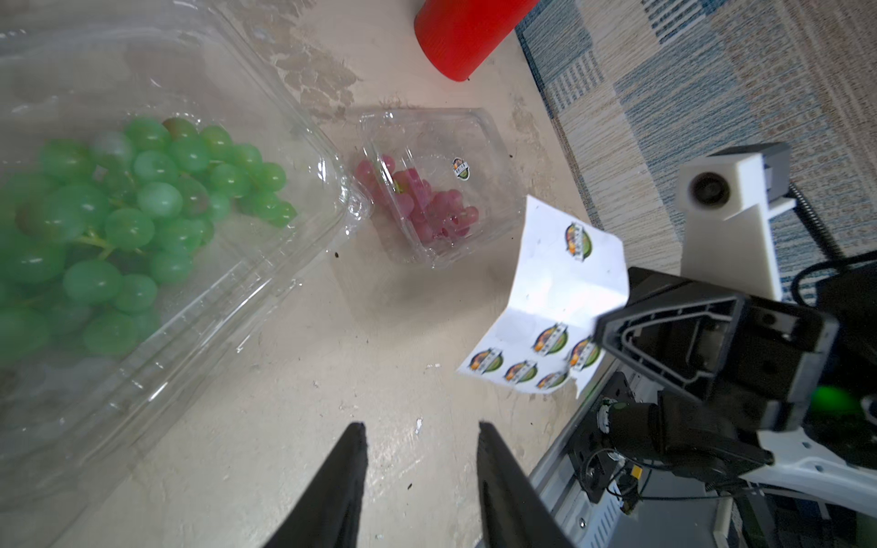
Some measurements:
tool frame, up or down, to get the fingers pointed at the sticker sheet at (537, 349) down
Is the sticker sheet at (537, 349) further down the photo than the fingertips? no
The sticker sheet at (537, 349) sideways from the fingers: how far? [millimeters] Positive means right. +66
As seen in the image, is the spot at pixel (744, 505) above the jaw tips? no
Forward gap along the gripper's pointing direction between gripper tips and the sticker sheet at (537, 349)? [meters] 0.076
